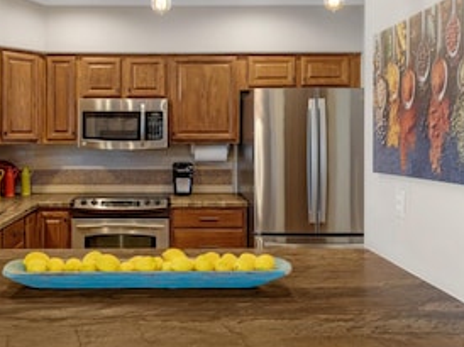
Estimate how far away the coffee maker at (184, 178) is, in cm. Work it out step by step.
Opposite edges: (183, 161), (183, 196)
Physical size ≈ 30.3 cm
Size in the image = 196 − 161 = 35 px
Focal length ≈ 500 px
Distance from the camera = focal length × physical size / size in the image = 500 × 30.3 / 35 = 432.9 cm
